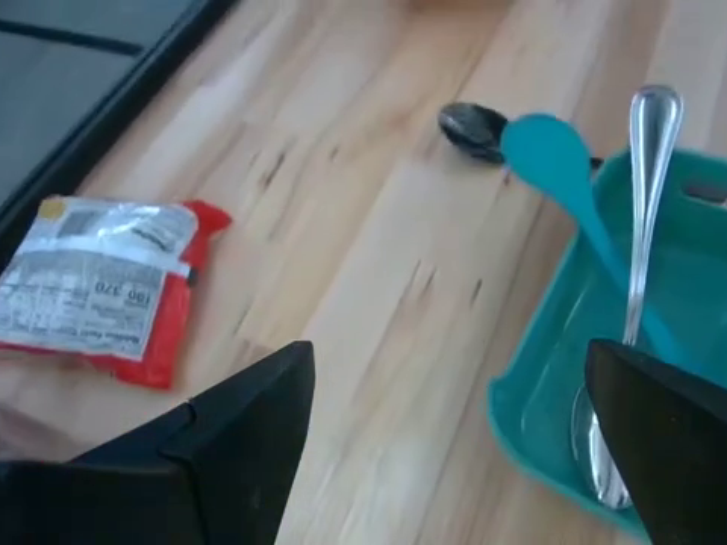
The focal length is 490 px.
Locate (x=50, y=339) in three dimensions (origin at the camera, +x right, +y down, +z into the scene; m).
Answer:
(-0.162, 0.035, 0.271)

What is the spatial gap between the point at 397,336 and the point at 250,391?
7.26 inches

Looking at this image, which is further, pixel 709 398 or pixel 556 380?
pixel 556 380

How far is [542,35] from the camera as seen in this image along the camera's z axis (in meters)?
0.35

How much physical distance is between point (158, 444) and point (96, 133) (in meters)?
0.39

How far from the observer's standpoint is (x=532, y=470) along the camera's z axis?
15.8 cm

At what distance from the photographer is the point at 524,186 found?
0.937 feet

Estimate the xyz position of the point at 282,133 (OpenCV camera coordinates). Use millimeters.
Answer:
(-57, -99, 360)

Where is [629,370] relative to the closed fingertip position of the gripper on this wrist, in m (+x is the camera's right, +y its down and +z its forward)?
(0.027, -0.002, -0.023)

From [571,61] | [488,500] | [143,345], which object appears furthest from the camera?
[571,61]

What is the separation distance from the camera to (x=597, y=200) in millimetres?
214

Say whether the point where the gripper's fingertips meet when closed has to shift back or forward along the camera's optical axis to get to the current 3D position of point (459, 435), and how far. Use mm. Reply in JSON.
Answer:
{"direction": "forward", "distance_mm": 120}

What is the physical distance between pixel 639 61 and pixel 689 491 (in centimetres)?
32.8

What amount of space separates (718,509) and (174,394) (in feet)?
0.87

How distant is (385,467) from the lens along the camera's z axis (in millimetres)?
230

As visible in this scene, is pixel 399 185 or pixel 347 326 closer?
pixel 347 326

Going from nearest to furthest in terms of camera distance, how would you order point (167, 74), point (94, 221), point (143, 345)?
point (143, 345), point (94, 221), point (167, 74)

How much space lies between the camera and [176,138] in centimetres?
38.6

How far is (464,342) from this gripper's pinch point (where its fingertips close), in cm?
14.5

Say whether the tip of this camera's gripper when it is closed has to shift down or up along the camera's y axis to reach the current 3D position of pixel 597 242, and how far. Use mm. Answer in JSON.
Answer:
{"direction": "up", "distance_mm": 34}

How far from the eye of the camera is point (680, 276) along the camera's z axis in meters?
0.23

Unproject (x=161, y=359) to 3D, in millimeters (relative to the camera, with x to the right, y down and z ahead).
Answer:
(-107, 47, 273)

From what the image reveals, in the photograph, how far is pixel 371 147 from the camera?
33.2 centimetres

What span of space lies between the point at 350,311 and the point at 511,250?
96 mm

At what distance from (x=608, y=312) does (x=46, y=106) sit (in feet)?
7.34

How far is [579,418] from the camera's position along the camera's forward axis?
0.21 m

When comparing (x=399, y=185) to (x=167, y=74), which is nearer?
(x=399, y=185)
